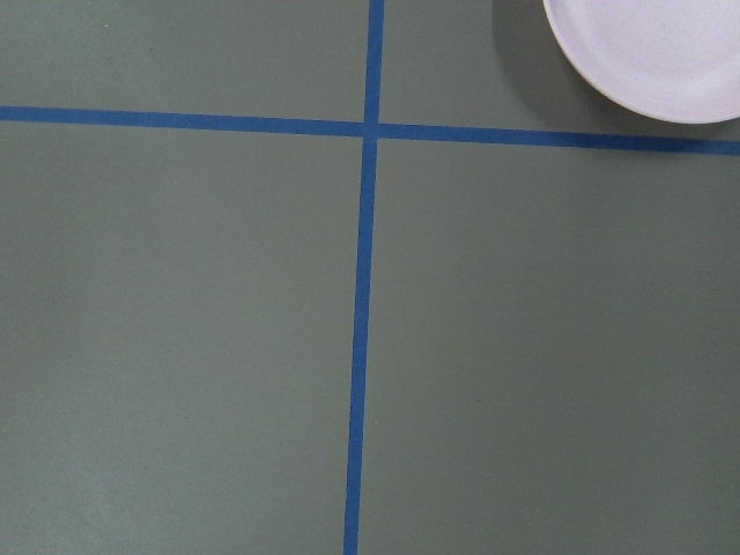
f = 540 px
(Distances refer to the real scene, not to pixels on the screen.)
Question: How far is the point at (545, 90) away from the point at (208, 228)?
Answer: 9.8 inches

Question: How far is the point at (597, 296) away from the point at (504, 110)?
Answer: 5.6 inches

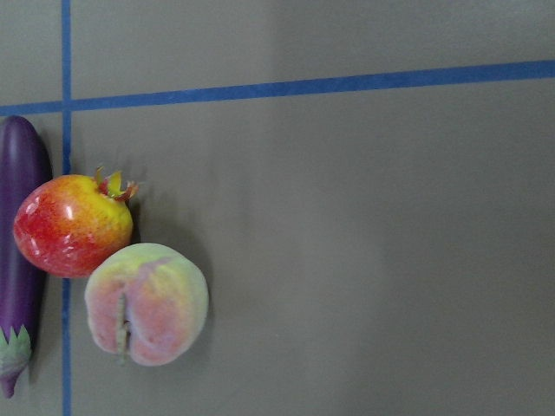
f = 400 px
Question: How far is the point at (158, 108) away from the point at (374, 386)?
Answer: 10.2 inches

Question: How far is the point at (6, 170) away from the point at (420, 347)?
Answer: 13.5 inches

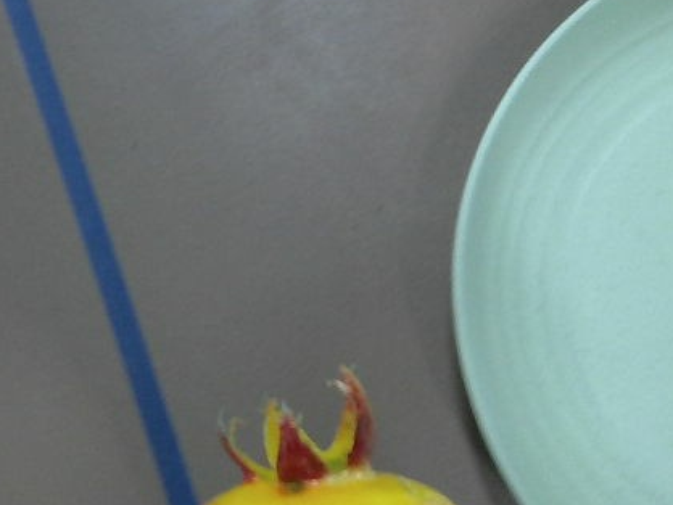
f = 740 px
Question: How far is the point at (594, 491) away from the point at (425, 103)?
Answer: 5.5 inches

Question: How far is the point at (235, 335) away from the point at (425, 179)?
Answer: 3.4 inches

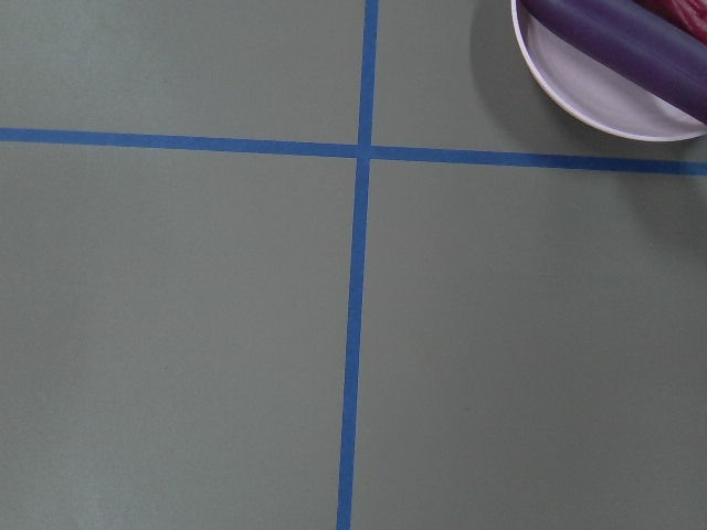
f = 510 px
Question: How far is the point at (360, 49) away from the point at (573, 228)?
Answer: 8.1 inches

Question: How far is the point at (118, 271) away from the point at (615, 445)?
Answer: 15.0 inches

